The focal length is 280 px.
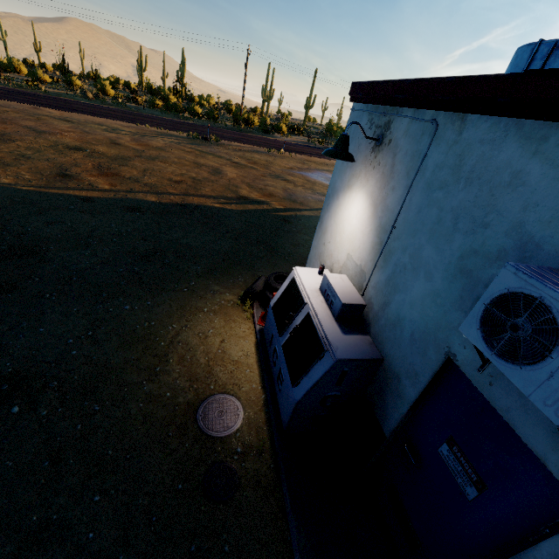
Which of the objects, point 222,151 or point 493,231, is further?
point 222,151

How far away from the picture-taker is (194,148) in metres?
19.9

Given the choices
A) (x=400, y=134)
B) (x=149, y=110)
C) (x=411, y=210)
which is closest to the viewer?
(x=411, y=210)

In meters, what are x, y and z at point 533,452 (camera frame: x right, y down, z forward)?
(1.70, 1.16, 1.87)

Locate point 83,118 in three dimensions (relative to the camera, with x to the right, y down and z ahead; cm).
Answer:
(-1471, -1209, 2097)

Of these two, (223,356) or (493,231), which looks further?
(223,356)

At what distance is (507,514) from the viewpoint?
2.00 meters

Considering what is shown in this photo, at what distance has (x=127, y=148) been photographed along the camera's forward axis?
16.4 metres

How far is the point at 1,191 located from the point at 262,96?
62.7 m

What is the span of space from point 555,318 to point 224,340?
4554 millimetres

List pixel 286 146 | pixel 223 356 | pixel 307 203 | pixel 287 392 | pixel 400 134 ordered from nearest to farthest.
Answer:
1. pixel 400 134
2. pixel 287 392
3. pixel 223 356
4. pixel 307 203
5. pixel 286 146

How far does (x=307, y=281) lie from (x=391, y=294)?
144 cm

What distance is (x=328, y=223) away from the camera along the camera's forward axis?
5.05m

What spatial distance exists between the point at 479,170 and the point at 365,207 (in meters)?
1.68

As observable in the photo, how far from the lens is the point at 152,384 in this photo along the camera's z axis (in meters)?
4.26

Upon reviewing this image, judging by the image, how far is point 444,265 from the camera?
258cm

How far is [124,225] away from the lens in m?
8.47

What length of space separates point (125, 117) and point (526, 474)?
31726 millimetres

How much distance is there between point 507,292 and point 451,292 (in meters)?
0.88

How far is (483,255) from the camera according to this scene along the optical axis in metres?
2.22

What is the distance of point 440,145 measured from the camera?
271cm

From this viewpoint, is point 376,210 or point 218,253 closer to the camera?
point 376,210

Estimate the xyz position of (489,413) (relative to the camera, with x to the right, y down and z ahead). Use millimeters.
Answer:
(1625, 1037, 2162)
